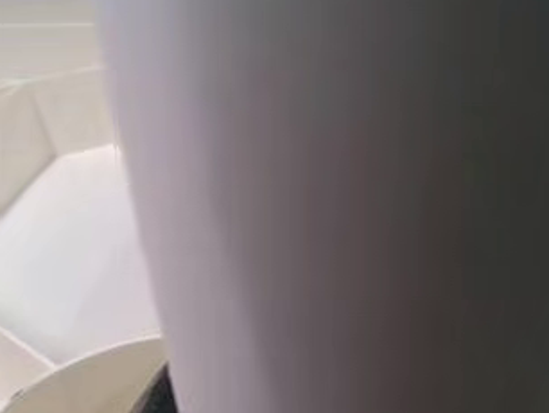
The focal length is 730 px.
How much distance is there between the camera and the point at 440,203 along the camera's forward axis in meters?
0.049

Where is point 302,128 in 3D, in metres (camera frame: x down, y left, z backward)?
(-0.005, -0.002, -0.050)

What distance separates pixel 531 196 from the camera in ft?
0.154

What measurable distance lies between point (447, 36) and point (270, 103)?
13mm

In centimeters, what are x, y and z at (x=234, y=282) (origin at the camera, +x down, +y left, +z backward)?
(0.6, 0.3, -5.8)

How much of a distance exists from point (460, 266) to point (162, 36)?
1.06 inches

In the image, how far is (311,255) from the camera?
0.176 ft

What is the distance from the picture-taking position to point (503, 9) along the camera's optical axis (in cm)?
4.3

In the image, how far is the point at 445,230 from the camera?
0.049 meters

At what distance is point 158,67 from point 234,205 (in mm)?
12

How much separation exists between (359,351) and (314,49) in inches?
0.90

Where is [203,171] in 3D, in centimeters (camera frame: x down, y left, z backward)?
(-0.3, 0.5, -5.6)

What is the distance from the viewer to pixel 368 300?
0.174ft

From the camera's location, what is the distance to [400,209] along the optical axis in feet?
0.162

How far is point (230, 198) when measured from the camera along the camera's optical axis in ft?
0.180

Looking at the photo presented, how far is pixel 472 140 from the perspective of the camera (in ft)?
0.152
